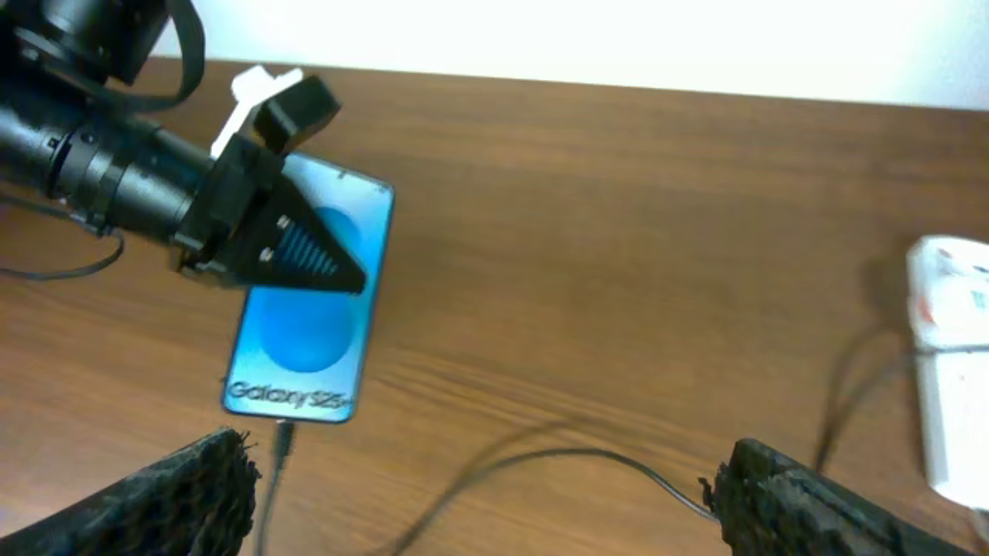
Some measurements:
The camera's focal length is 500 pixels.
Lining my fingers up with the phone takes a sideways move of 4.5 inches to the left.
